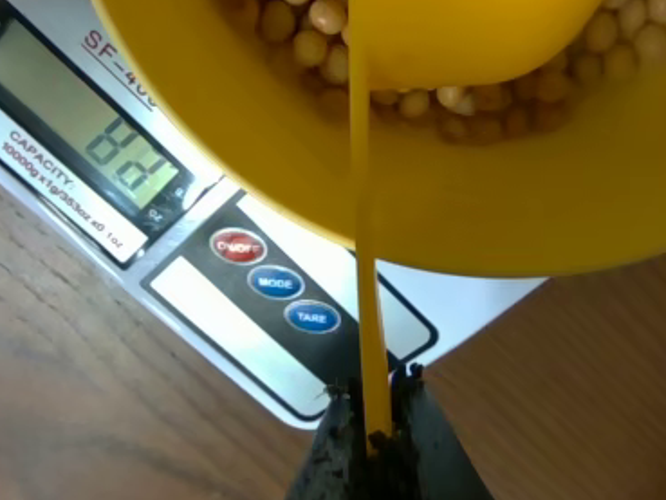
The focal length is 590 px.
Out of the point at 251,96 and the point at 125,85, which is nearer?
the point at 251,96

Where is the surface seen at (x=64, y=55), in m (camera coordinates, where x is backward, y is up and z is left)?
(-0.141, 0.047, 0.064)

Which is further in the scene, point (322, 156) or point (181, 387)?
point (181, 387)

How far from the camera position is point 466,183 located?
0.336 ft

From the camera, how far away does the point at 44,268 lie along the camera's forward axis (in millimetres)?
188

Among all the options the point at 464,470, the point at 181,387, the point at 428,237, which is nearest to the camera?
the point at 464,470

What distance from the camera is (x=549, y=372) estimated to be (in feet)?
0.631

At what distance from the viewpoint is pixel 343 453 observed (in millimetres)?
72

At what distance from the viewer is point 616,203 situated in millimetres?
93

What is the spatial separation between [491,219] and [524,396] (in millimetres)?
122

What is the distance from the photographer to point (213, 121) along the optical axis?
0.086m

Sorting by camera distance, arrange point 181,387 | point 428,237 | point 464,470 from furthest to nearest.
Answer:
point 181,387, point 428,237, point 464,470

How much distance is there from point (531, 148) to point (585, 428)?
132mm

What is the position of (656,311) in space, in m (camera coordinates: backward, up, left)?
(-0.181, -0.019, -0.103)

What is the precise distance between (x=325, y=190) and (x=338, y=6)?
1.67 inches

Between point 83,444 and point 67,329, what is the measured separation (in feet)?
0.157

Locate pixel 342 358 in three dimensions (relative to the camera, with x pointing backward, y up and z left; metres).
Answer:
(-0.172, -0.031, -0.003)

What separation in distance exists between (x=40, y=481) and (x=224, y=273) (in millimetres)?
126

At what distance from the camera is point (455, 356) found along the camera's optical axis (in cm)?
19.2

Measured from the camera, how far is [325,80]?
117mm

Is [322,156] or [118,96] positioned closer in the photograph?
[322,156]

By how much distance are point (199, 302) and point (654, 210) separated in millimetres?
122

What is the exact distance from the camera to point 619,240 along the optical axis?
0.283ft
